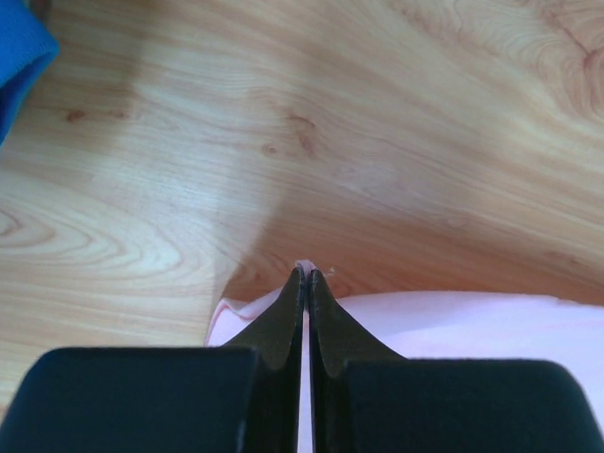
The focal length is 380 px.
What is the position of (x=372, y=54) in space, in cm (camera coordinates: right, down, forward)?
(3.5, -8.7, 19.2)

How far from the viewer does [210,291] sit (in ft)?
0.736

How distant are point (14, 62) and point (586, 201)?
279 mm

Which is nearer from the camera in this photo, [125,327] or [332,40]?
[332,40]

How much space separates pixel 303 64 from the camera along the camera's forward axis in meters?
0.190

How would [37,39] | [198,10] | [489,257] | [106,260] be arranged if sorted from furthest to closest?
[489,257]
[106,260]
[198,10]
[37,39]

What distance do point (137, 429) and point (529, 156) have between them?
24.1 cm

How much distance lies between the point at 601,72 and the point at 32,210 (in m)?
0.313

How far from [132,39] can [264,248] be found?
122mm

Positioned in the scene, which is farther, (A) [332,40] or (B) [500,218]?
(B) [500,218]

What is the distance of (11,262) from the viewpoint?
0.684ft

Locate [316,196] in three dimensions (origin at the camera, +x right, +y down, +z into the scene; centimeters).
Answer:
(0.8, -1.6, 21.2)

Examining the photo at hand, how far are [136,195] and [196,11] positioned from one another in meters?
0.096

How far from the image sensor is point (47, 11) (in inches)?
6.85

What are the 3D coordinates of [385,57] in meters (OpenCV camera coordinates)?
(0.042, -0.086, 0.193)

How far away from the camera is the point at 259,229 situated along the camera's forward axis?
215 mm

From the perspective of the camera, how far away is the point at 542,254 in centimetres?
23.6

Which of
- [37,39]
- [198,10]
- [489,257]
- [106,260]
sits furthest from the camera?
[489,257]

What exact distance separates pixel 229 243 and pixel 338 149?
7.9cm

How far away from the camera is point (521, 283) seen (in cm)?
24.1

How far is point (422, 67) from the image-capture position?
19.6 cm

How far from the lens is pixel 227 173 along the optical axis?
0.668ft

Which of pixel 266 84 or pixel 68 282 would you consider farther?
pixel 68 282
